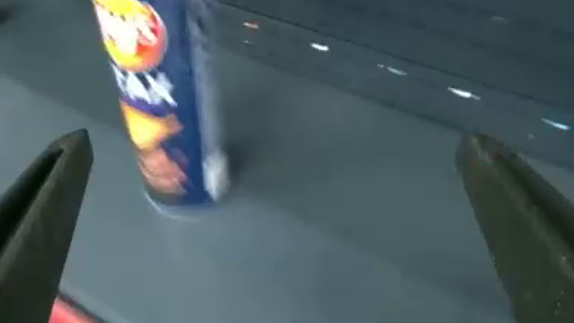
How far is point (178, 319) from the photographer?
0.30 meters

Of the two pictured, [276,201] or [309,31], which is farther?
[309,31]

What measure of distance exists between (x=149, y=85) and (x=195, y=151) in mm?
62

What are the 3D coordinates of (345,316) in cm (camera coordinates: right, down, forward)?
(3.7, 9.9, 31.4)

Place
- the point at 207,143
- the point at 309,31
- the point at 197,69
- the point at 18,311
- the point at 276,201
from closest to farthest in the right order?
the point at 18,311 < the point at 197,69 < the point at 207,143 < the point at 276,201 < the point at 309,31

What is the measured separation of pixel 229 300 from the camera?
315 millimetres

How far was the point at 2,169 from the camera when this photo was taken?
37.8 cm

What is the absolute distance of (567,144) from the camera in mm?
401

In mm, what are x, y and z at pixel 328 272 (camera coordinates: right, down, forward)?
(28, 76, 335)

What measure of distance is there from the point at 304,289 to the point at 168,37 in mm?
186

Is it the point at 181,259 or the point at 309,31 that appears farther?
the point at 309,31

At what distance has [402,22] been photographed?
400 millimetres

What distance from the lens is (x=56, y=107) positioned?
432 millimetres

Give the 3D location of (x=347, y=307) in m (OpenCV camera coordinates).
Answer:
(0.038, 0.095, 0.318)

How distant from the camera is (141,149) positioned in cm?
30.8

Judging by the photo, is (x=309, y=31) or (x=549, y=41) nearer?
(x=549, y=41)

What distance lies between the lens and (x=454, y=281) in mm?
338

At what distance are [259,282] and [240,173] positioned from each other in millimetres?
96

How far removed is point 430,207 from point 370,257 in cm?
6.8

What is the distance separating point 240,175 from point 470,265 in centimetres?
17.8

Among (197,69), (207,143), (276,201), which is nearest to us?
(197,69)

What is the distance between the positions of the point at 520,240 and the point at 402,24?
32.8 cm

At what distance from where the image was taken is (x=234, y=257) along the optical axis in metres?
0.34
